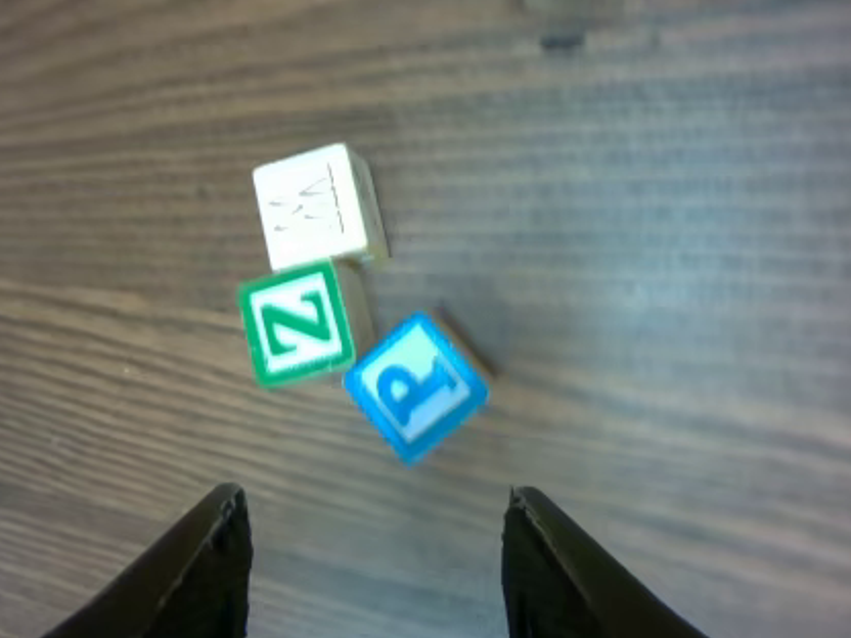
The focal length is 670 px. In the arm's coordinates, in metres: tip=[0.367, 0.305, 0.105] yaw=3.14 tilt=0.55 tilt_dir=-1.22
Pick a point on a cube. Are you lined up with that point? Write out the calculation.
Cube: at (416, 385)
Going straight down, the gripper lands at: (439, 437)
Offset right in the picture ≈ -0.006 m
Offset up in the picture ≈ 0.013 m
Picture right, in the arm's axes = (cos(yaw), sin(yaw)) = (cos(3.14), sin(3.14)) = (-1.000, 0.002)
Picture up, in the arm's axes = (-sin(yaw), cos(yaw)) = (-0.002, -1.000)
Move = offset right × picture right + offset up × picture up = -0.006 × (-1.000, 0.002) + 0.013 × (-0.002, -1.000) = (0.006, -0.013) m
Target = tip + move = (0.367, 0.305) + (0.006, -0.013) = (0.373, 0.292) m
Length of the move = √(0.006² + (-0.013)²) = 0.014 m
Lined up (within 0.02 m)? 0.014 < 0.02, so yes
